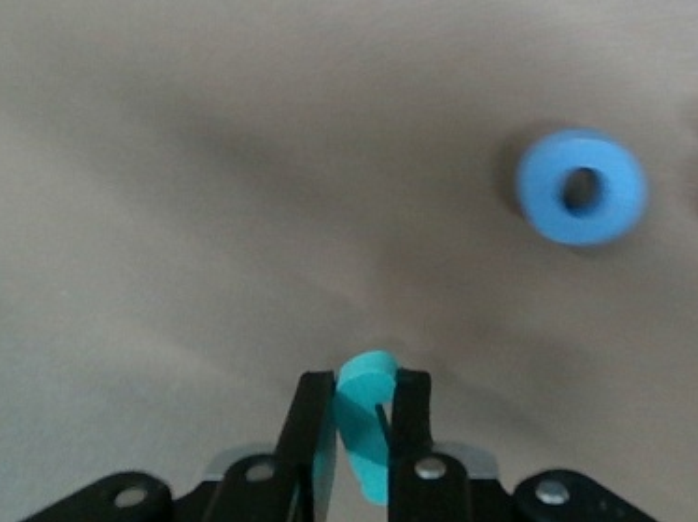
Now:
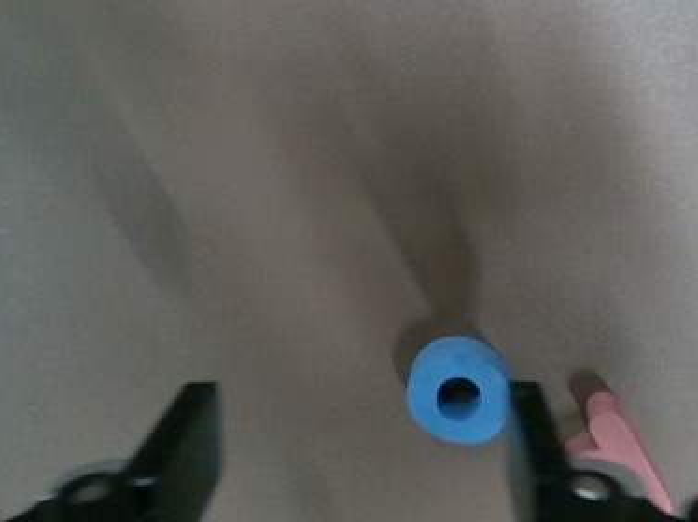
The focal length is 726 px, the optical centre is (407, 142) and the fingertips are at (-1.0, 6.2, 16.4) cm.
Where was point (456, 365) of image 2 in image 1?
[562, 160]
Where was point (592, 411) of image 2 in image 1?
out of view
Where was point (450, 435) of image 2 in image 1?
[595, 236]
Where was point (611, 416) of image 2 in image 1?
out of view
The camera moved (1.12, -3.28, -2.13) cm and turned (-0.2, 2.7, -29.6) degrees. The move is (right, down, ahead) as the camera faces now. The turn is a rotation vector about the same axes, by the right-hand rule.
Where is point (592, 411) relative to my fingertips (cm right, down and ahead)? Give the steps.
Match in image 1: out of view, so can't triangulate
Depth: about 17.0 cm
Right of the camera = (x - centre x) * depth / focal length = (592 - 407) * 17.0 / 726 = 4.3 cm
Down from the camera = (y - centre y) * depth / focal length = (411 - 142) * 17.0 / 726 = 6.3 cm
From the fingertips = (right, down, depth) - fingertips = (4.3, 6.3, 17.0) - (-1.0, 6.2, 16.4) = (5.3, 0.1, 0.6) cm
Between the fingers? no
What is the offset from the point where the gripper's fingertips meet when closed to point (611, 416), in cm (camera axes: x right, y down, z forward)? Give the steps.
Match in image 1: out of view, so can't triangulate
Depth: about 16.7 cm
Right of the camera = (x - centre x) * depth / focal length = (611 - 407) * 16.7 / 726 = 4.7 cm
Down from the camera = (y - centre y) * depth / focal length = (416 - 142) * 16.7 / 726 = 6.3 cm
From the fingertips = (right, down, depth) - fingertips = (4.7, 6.3, 16.7) - (-1.0, 6.2, 16.4) = (5.7, 0.1, 0.3) cm
Between the fingers? no
